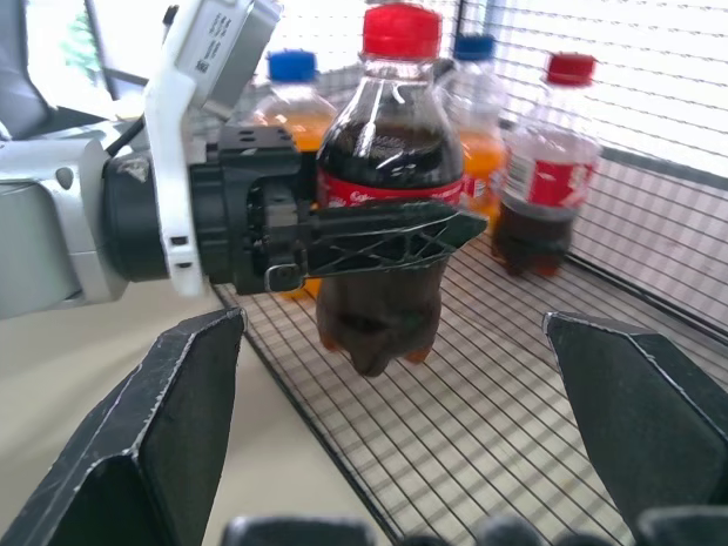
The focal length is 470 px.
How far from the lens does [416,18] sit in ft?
0.576

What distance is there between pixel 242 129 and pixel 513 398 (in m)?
0.207

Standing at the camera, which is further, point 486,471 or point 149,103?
point 486,471

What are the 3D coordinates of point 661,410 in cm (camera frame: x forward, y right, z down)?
(6.9, 4.4, 2.0)

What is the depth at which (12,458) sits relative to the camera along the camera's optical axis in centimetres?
23.2

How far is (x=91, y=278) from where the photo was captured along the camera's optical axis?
0.536 feet

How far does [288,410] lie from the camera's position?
26.0 centimetres

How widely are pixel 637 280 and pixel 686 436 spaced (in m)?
0.338

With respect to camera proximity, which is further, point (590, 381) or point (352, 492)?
point (352, 492)

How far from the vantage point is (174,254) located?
0.160 metres

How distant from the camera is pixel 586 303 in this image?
13.49 inches

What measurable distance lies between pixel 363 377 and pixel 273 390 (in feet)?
0.177

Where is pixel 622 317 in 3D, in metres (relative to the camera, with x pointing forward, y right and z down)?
(0.330, 0.185, 0.032)

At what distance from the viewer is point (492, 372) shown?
287 millimetres

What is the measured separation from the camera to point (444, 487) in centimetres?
22.5

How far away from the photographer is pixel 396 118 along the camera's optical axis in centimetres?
18.8

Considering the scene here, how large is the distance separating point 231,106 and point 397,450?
0.596ft

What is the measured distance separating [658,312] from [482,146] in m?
0.178

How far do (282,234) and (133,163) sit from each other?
0.062 metres

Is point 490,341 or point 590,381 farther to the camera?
point 490,341

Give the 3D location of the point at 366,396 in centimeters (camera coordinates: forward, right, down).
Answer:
(26.9, 0.2, 7.1)

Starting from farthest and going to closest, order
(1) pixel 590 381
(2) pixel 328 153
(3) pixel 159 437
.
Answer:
(2) pixel 328 153, (1) pixel 590 381, (3) pixel 159 437

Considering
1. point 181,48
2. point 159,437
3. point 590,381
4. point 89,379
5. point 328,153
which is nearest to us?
point 159,437
